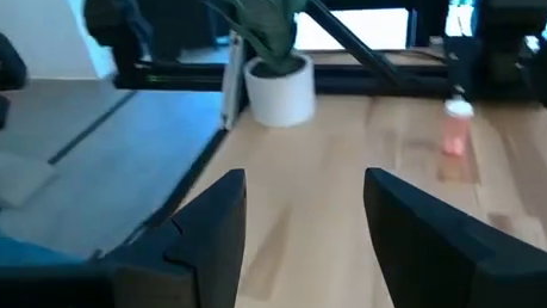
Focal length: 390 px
<question>How much reach is still needed along the approach axis to get level with the potted plant at column 273, row 44 (millimetres)? Answer in a sentence.</question>
<answer>Ignoring sideways offset, the potted plant at column 273, row 44 is ahead of the fingertips along the approach axis by 406 millimeters.</answer>
<question>With 500 millimeters more along my pointing direction, would I still be short of the pink bottle at column 458, row 129? Answer yes or no.</question>
<answer>No</answer>
<question>If the jaws kept going straight ahead, would they pass within 20 millimeters of the potted plant at column 273, row 44? Answer yes or no.</question>
<answer>No</answer>
